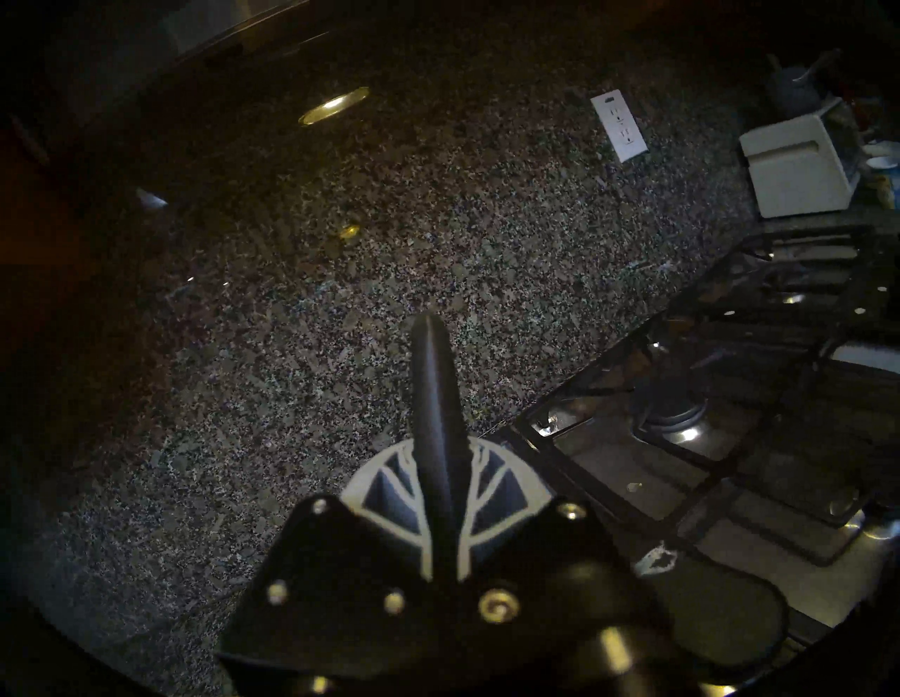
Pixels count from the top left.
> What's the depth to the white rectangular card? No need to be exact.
The camera is 497 mm from the white rectangular card.
